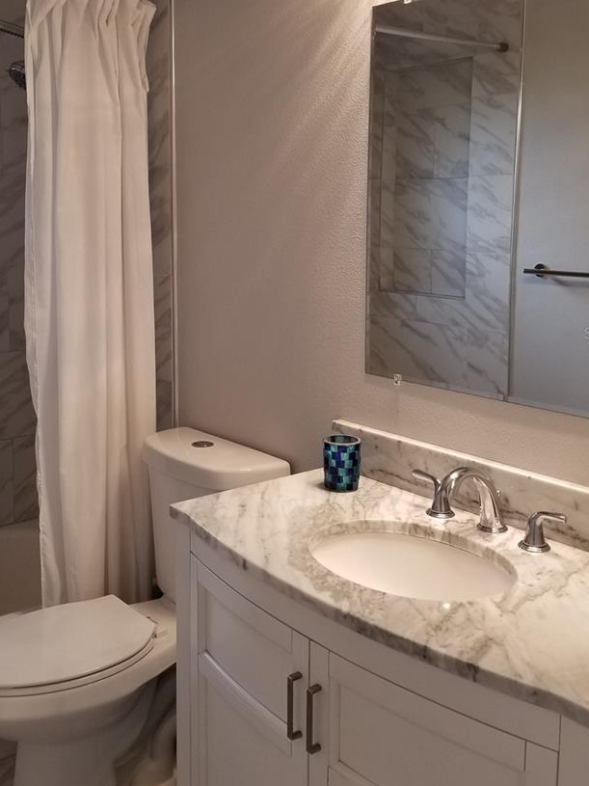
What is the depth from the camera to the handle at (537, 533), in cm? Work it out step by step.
Edge pixels: (550, 511), (534, 553)
Physical size across the view ≈ 7.4 cm
Size in pixels = √((550 − 534)² + (553 − 511)²) = 45 px
Focal length ≈ 870 px
Distance = focal length × physical size ÷ size in pixels = 870 × 7.4 ÷ 45 = 143.1 cm
